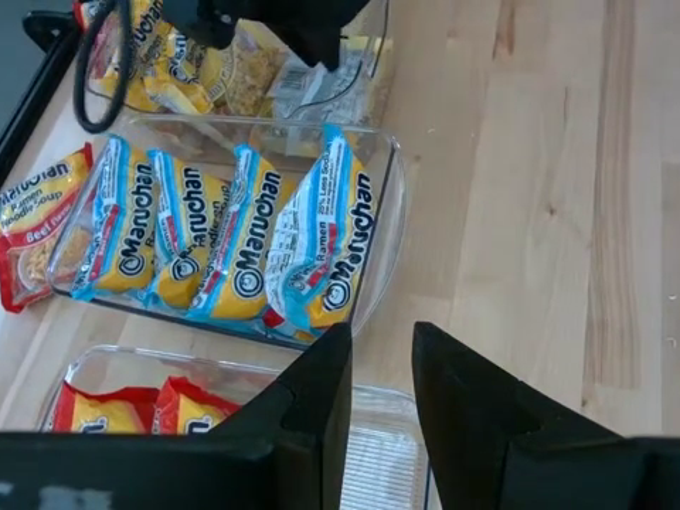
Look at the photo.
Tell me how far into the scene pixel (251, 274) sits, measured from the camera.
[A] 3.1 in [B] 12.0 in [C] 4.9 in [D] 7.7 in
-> [B] 12.0 in
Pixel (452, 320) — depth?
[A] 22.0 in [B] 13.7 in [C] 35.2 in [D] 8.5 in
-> [B] 13.7 in
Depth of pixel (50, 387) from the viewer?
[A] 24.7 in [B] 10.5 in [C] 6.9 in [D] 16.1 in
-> [D] 16.1 in
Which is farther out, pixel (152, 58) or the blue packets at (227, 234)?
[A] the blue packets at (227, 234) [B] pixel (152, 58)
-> [B] pixel (152, 58)
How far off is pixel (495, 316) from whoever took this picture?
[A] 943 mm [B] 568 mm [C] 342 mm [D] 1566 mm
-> [C] 342 mm
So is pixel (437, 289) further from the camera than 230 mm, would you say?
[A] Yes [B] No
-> [A] Yes
